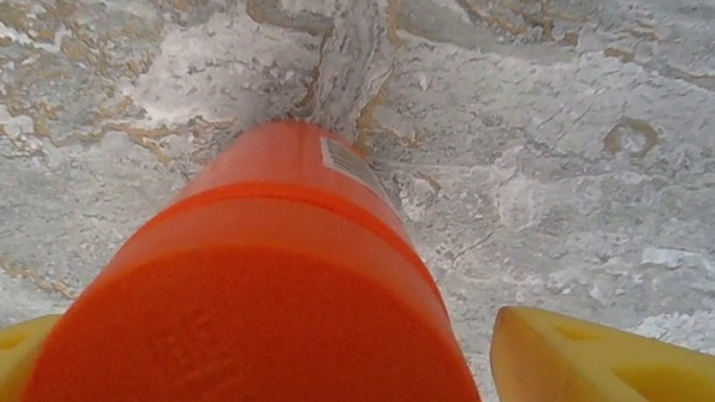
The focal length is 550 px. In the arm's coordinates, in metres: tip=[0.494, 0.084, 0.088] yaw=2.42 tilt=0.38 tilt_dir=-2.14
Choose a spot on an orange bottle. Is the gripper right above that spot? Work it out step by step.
Orange bottle: at (264, 326)
Going straight down, the gripper lands at: (290, 337)
Error right in the picture ≈ 0.000 m
Error up in the picture ≈ 0.017 m
Picture right, in the arm's axes = (cos(yaw), sin(yaw)) = (cos(2.42), sin(2.42)) = (-0.751, 0.661)
Picture up, in the arm's axes = (-sin(yaw), cos(yaw)) = (-0.661, -0.751)
Move = error right × picture right + error up × picture up = 0.000 × (-0.751, 0.661) + 0.017 × (-0.661, -0.751) = (-0.011, -0.013) m
Target = tip + move = (0.494, 0.084) + (-0.011, -0.013) = (0.483, 0.071) m
Distance to move = √((-0.011)² + (-0.013)²) = 0.017 m
Lined up (within 0.02 m)? 0.017 < 0.02, so yes
